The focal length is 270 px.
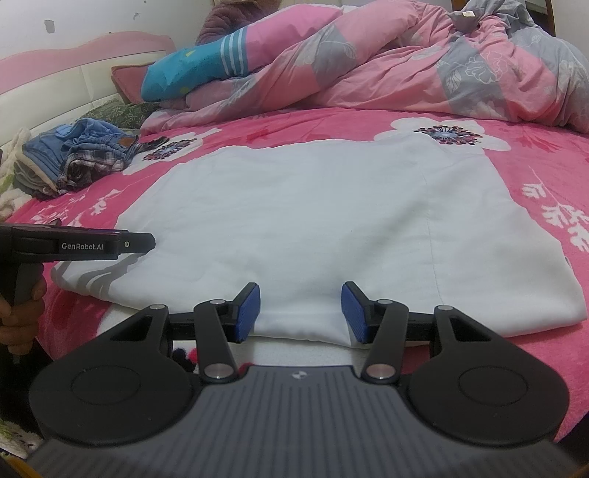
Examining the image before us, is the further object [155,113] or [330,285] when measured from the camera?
[155,113]

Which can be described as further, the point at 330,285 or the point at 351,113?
the point at 351,113

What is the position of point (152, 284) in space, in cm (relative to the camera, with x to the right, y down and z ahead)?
(-10.2, 4.0, 16.8)

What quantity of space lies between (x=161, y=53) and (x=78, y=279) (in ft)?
5.314

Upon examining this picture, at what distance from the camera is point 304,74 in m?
0.642

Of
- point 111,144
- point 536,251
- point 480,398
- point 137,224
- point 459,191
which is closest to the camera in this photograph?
point 480,398

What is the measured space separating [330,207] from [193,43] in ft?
6.388

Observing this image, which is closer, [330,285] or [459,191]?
[330,285]

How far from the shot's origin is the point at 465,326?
73mm

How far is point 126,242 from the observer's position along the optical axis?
18.2cm

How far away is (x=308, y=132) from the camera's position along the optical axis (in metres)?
0.511

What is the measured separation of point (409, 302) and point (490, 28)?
860mm

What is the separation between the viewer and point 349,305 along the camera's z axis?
11.8 centimetres

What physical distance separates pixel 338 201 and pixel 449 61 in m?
0.576

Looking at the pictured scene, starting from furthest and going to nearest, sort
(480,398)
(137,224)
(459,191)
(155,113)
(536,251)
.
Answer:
(155,113)
(137,224)
(459,191)
(536,251)
(480,398)

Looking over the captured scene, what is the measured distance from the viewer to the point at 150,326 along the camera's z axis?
0.072 metres

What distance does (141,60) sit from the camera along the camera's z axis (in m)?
1.091

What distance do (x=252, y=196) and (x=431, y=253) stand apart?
0.171 metres

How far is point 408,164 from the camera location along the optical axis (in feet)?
0.828

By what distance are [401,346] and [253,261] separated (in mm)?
129

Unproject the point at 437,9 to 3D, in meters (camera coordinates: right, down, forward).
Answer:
(0.450, -0.713, 0.599)

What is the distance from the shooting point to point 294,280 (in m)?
0.164

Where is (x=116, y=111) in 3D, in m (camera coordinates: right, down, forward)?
(-0.694, -0.437, 0.803)
